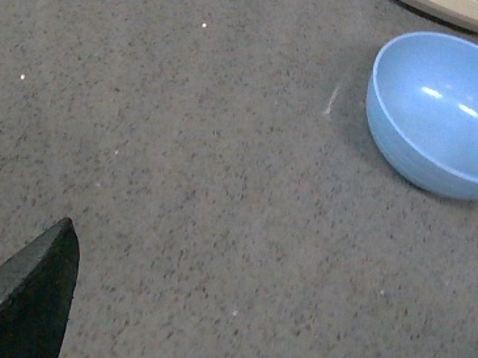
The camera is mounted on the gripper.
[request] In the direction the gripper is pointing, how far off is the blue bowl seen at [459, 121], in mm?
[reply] 282
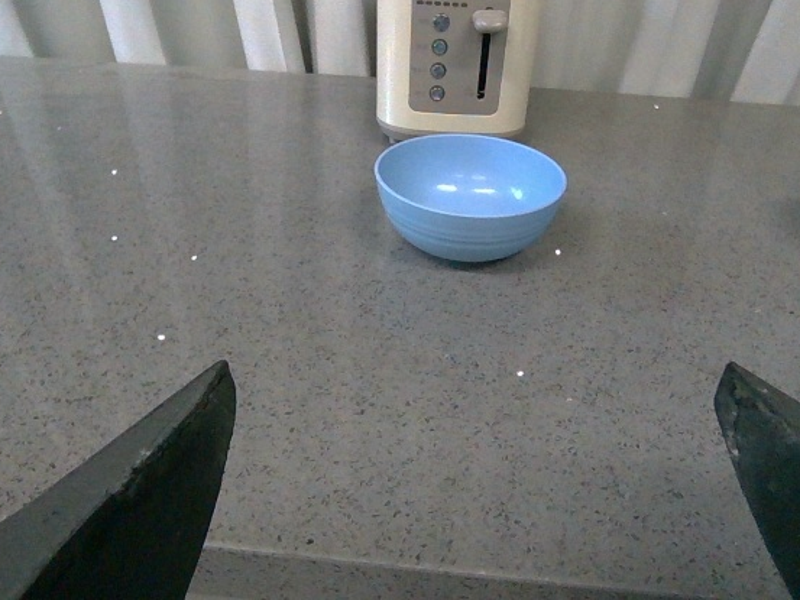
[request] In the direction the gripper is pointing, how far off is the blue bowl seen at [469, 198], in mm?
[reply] 354
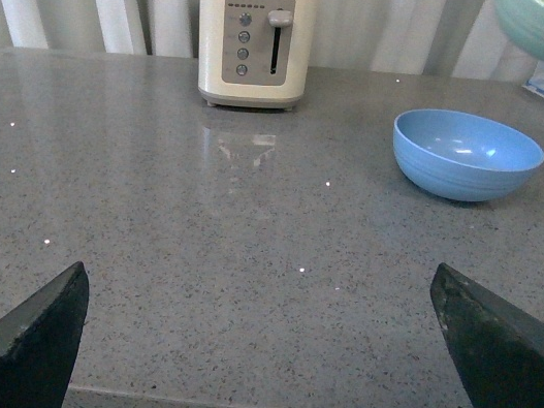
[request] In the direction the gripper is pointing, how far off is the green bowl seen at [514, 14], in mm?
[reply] 215
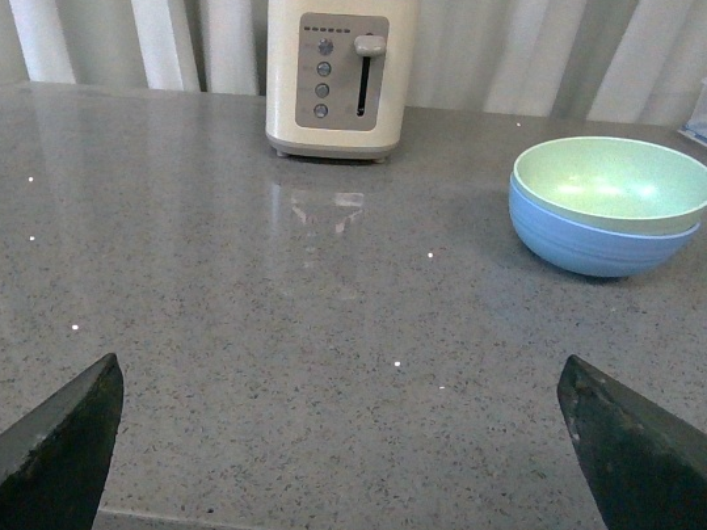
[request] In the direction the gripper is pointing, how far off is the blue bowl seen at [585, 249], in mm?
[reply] 252
